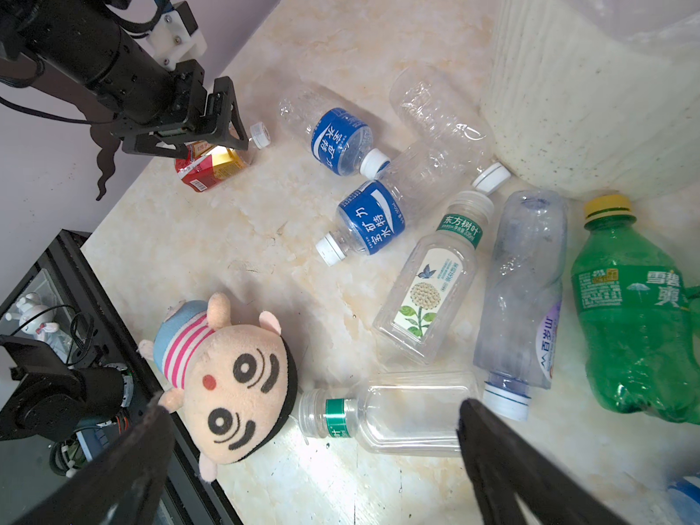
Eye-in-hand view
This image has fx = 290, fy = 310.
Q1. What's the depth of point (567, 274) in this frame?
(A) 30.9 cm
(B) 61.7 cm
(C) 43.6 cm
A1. (A)

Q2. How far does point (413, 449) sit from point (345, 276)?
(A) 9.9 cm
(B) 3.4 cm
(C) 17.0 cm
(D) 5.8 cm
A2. (C)

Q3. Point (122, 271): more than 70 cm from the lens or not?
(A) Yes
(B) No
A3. (B)

